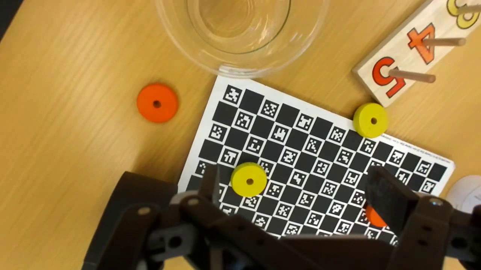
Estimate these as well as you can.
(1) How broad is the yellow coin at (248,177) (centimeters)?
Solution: 3.7 centimetres
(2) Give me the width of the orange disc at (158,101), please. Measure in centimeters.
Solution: 3.6 centimetres
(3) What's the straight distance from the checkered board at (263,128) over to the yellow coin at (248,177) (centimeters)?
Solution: 5.2 centimetres
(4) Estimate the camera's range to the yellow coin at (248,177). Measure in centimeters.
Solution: 27.9 centimetres
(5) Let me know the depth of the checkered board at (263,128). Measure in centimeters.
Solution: 27.7 centimetres
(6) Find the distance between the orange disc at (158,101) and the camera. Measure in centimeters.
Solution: 25.9 centimetres
